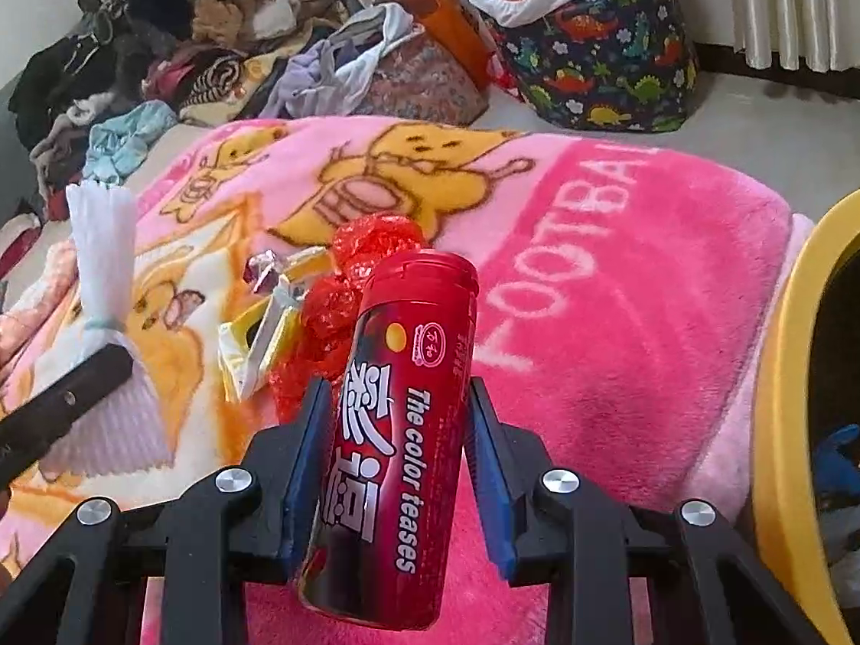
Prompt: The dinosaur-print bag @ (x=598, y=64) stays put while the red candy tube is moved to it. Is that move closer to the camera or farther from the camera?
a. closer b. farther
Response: b

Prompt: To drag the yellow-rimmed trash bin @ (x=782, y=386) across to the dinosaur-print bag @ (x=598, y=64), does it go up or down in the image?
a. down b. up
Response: b

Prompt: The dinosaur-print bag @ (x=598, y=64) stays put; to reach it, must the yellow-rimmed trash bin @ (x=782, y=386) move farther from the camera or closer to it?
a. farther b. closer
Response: a

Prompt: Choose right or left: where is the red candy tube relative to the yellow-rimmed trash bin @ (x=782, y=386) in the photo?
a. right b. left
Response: b

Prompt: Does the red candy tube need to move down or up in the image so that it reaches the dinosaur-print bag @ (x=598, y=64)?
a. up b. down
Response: a

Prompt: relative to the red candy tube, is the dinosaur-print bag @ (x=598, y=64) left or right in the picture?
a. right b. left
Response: a

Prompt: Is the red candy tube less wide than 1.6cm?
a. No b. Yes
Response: a

